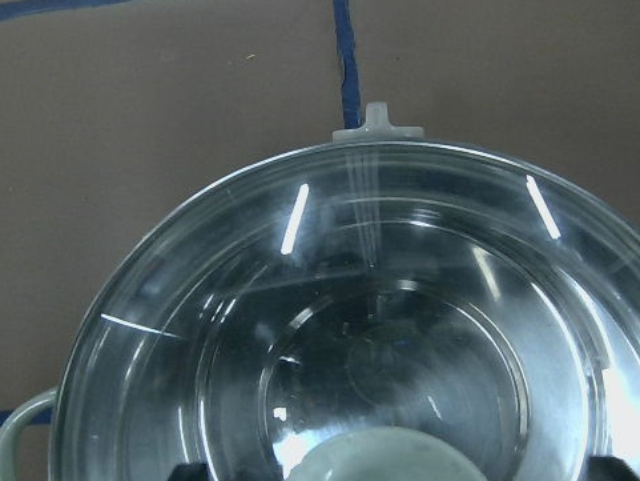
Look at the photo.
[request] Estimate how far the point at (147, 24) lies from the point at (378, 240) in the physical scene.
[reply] Approx. 18.9cm
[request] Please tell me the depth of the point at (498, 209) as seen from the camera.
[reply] Approx. 21.4cm
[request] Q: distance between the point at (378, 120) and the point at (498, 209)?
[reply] Approx. 5.9cm
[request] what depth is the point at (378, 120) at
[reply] Approx. 23.8cm
